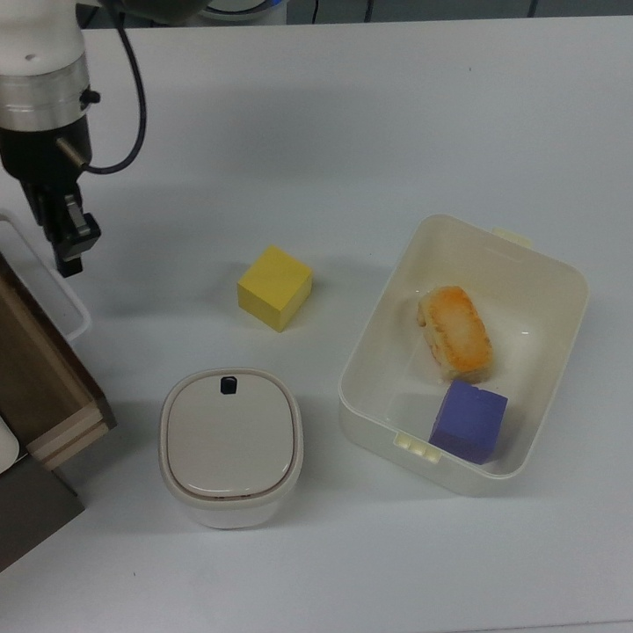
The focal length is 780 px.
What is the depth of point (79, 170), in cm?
65.2
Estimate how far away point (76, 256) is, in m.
0.737
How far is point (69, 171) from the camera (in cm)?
64.5
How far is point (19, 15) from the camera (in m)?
0.534
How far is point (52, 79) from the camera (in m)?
0.576
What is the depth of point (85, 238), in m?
0.670
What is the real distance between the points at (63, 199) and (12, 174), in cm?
4.4
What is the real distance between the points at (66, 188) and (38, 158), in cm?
3.7
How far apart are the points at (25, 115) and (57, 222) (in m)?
0.124
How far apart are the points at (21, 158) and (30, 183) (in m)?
0.024
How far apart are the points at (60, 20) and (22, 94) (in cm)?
6.1
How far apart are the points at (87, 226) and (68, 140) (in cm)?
7.7
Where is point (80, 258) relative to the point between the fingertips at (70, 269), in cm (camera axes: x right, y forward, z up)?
1.2, -1.1, 0.9
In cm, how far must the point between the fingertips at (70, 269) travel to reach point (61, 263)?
2.3
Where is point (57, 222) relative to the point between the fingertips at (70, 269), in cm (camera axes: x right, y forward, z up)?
0.9, -7.1, 3.7
